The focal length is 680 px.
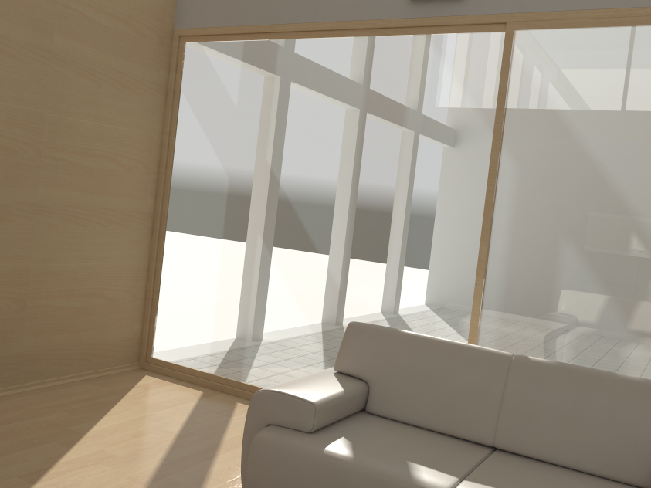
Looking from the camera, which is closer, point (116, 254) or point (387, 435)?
point (387, 435)

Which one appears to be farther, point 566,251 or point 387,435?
point 566,251

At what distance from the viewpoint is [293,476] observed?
291cm

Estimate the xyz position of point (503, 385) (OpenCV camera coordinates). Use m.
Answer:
(0.82, 0.65, 3.19)

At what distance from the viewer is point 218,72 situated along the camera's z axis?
5.15 m

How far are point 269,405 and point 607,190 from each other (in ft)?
7.15

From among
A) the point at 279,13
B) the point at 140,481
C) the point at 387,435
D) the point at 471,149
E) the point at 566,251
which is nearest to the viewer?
the point at 387,435

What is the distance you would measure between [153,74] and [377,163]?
6.44 feet

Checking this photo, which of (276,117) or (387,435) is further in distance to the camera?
(276,117)

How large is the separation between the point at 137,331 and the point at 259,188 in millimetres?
1562

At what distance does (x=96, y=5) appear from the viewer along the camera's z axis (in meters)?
4.66

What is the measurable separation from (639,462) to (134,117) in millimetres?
3981

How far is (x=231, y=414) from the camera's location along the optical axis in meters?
4.57

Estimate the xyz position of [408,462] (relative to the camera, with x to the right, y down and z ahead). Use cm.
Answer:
(34, 90, 285)

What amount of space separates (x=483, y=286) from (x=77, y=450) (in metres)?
2.46

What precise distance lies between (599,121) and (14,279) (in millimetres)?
3680

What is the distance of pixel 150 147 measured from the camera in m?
5.28

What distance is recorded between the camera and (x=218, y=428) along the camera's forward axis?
4.26m

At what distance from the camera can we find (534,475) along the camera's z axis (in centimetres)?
287

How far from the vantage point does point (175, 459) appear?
12.1 feet

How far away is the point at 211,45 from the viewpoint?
5.18 meters

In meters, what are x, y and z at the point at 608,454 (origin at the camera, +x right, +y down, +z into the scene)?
(1.19, 0.88, 2.91)

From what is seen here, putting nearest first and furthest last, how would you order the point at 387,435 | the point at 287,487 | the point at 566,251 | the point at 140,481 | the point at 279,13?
the point at 287,487 → the point at 387,435 → the point at 140,481 → the point at 566,251 → the point at 279,13
